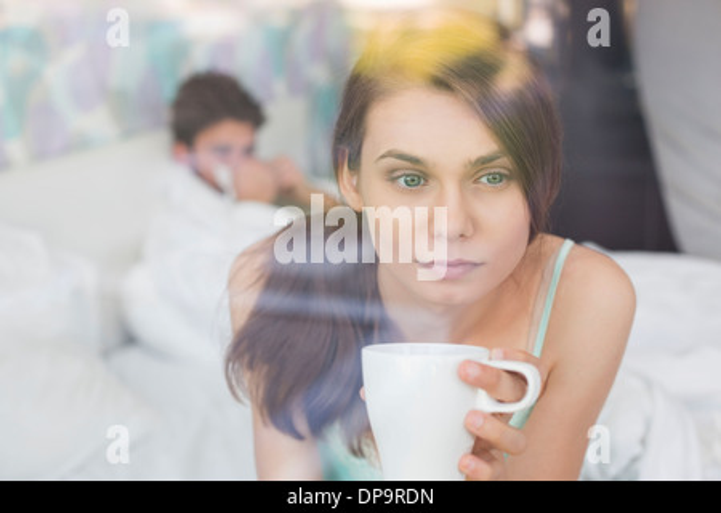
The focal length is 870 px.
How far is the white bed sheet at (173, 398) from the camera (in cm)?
75.1
